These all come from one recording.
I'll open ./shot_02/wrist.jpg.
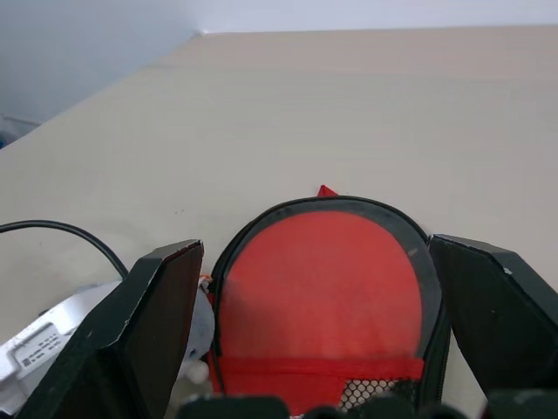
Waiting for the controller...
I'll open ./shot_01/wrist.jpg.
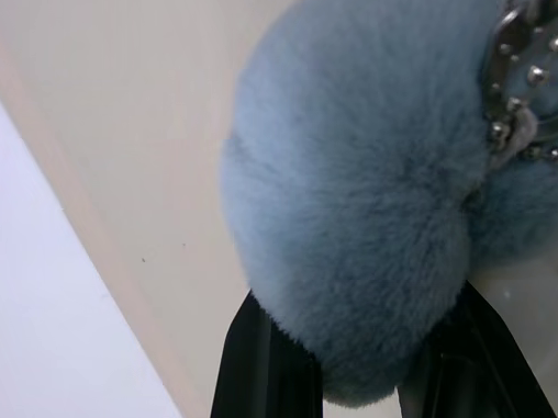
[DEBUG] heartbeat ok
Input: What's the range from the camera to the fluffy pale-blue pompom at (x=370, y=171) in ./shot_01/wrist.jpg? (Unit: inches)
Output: 2.2 in
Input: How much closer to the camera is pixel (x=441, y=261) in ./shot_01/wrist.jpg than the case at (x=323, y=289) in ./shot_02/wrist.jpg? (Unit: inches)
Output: 7.3 in
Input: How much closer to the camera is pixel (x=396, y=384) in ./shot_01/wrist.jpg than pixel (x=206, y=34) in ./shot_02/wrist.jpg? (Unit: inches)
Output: 26.7 in
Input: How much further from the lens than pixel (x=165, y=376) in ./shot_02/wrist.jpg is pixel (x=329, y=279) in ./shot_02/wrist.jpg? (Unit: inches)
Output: 7.0 in
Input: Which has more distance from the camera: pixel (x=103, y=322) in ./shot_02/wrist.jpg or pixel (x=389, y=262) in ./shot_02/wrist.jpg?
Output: Pixel (x=389, y=262) in ./shot_02/wrist.jpg
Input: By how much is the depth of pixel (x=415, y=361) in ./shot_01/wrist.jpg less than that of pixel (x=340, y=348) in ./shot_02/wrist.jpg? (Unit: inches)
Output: 5.9 in
